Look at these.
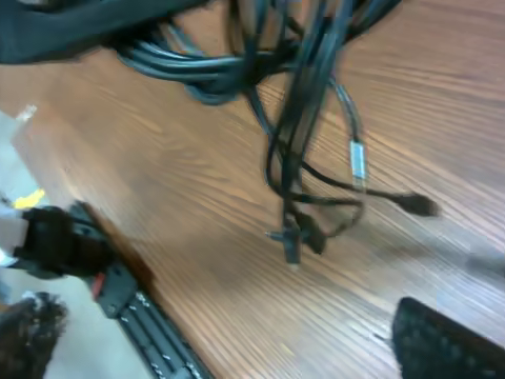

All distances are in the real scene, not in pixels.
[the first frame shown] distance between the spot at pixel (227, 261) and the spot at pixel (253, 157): 15.9 centimetres
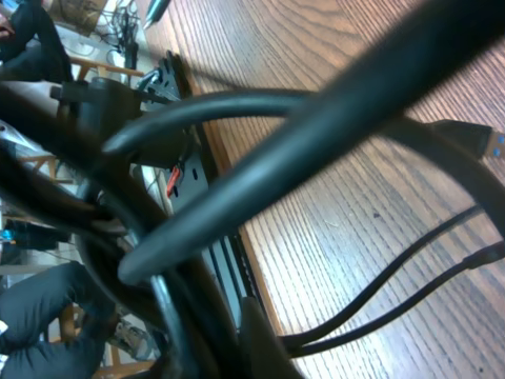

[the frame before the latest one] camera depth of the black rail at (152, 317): 46.1 centimetres
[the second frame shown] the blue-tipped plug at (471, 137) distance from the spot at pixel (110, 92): 29.0 centimetres
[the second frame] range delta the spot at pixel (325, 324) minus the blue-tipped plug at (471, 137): 5.6 centimetres
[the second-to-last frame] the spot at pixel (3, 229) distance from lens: 37.9 centimetres
